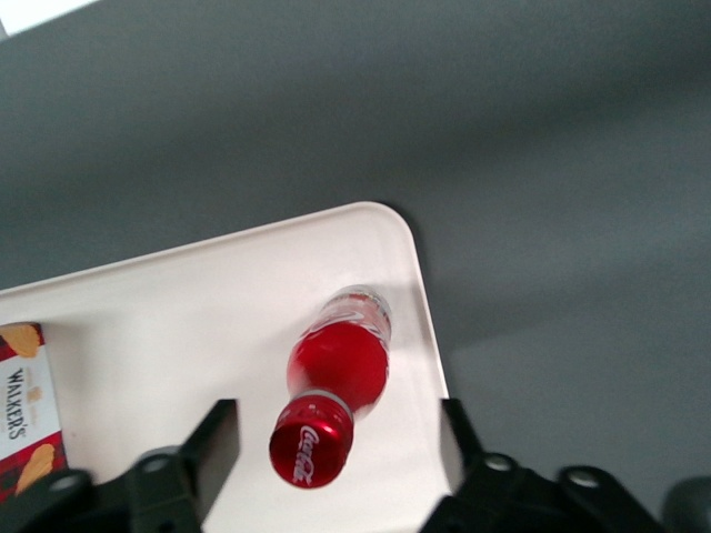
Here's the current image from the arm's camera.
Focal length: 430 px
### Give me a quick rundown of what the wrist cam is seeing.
A cream tray sits on a dark grey surface, with a red-capped Coca-Cola bottle on it. A Walkers box with a red tartan pattern is partly in view at the left edge. Two black gripper fingers show along the bottom of the frame.

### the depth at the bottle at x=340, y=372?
188 millimetres

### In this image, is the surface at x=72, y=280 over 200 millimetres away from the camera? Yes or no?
yes

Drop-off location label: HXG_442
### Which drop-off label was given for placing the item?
HXG_442

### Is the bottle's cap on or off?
The cap is on.

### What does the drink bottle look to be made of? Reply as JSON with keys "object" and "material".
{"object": "drink bottle", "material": "plastic"}

